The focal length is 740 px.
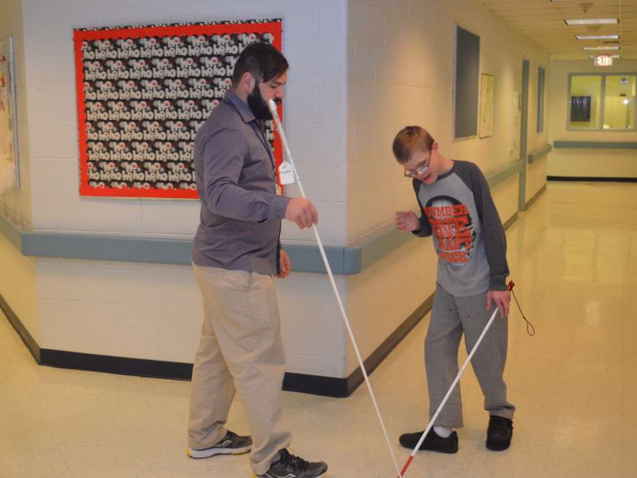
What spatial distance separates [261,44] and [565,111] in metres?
15.3

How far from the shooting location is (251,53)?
272cm

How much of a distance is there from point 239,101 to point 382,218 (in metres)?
1.85

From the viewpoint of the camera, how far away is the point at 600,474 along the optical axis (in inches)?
118

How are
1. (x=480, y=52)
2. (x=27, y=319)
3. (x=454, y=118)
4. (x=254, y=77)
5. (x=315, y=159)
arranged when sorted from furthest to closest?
1. (x=480, y=52)
2. (x=454, y=118)
3. (x=27, y=319)
4. (x=315, y=159)
5. (x=254, y=77)

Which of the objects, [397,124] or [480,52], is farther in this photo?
[480,52]

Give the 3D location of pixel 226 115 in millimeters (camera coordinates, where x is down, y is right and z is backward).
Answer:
(-454, -340, -2728)

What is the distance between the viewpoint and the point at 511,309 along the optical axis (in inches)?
221

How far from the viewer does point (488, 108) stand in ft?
26.3

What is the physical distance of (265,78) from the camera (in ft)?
9.03

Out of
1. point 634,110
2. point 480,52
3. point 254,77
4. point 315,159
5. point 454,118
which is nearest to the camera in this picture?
point 254,77

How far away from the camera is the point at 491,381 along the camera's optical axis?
10.6 feet

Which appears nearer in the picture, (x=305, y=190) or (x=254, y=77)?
(x=254, y=77)

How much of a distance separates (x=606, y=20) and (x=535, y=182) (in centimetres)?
435

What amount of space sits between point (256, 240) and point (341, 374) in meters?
1.30

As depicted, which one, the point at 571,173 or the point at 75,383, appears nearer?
the point at 75,383

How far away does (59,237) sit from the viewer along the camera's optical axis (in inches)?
160

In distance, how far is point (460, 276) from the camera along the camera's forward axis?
3.11m

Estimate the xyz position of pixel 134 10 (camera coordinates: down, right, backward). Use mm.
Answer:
(-1214, -978, -3909)

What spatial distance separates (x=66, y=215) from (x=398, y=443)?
87.1 inches

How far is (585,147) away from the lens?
16.6m

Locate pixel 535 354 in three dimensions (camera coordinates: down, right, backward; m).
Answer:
(0.70, 1.32, -4.53)

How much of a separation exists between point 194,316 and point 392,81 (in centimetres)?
183
